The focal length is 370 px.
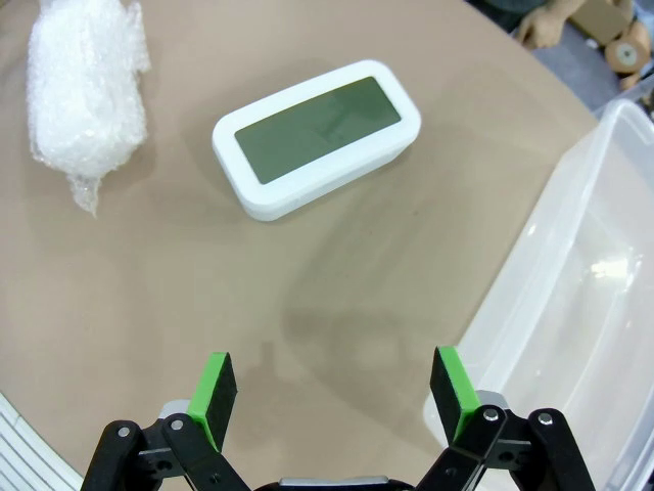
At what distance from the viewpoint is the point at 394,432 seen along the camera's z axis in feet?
0.840

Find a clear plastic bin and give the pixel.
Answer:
[572, 308]

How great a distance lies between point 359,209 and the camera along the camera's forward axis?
10.87 inches

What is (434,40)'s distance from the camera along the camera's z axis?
12.30 inches

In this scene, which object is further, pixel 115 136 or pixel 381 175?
pixel 381 175

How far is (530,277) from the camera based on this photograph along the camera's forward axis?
21.4 cm

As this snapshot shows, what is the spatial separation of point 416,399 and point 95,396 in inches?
9.64

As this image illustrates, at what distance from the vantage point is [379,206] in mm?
279

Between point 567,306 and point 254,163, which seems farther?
point 567,306

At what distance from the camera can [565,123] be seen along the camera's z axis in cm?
32.4

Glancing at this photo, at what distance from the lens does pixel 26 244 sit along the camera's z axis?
0.765ft

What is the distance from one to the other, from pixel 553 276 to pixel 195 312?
0.759 ft

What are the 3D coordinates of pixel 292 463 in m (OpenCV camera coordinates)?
(-0.025, 0.155, 0.243)

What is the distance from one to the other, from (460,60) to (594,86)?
5.259 ft

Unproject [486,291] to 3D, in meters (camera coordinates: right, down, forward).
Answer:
(0.129, 0.031, 0.282)

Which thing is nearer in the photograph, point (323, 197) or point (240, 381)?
point (240, 381)

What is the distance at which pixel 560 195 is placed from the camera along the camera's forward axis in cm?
24.4

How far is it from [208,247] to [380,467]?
0.691ft
